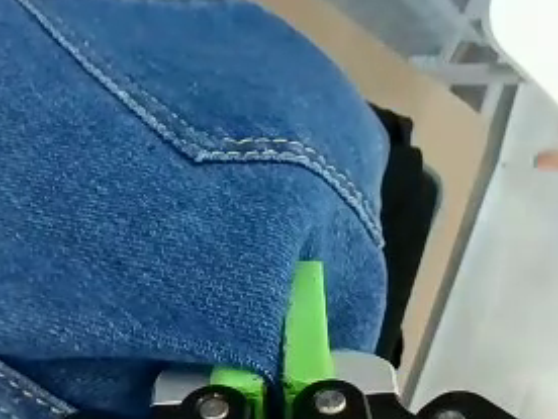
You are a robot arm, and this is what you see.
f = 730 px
**Question:** Please report how much more distance separates the camera from the point at (496,120) than from the point at (35,357).
(1) 578 cm
(2) 126 cm
(3) 209 cm
(4) 348 cm
**Answer:** 3

**Question:** Looking at this photo, what's the depth of the point at (265,314)?
(1) 6 cm
(2) 12 cm
**Answer:** 2

**Question:** Could you work out the distance between the point at (548,308) and the point at (466,124)?
(1) 238 cm
(2) 165 cm
(3) 79 cm
(4) 114 cm
**Answer:** 4

**Question:** Looking at this photo, is the point at (490,318) farther from the camera than the point at (466,124)?
(1) Yes
(2) No
**Answer:** 1

**Question:** what is distance of the point at (550,411) to the camera
(1) 289 cm
(2) 818 cm
(3) 172 cm
(4) 486 cm
**Answer:** 3

**Question:** How far is the point at (548,308) from me, looking through this camera?
(1) 351 cm
(2) 185 cm
**Answer:** 2

**Question:** need distance the point at (550,411) to the point at (490,318)
(1) 17 cm
(2) 24 cm
(3) 35 cm
**Answer:** 3

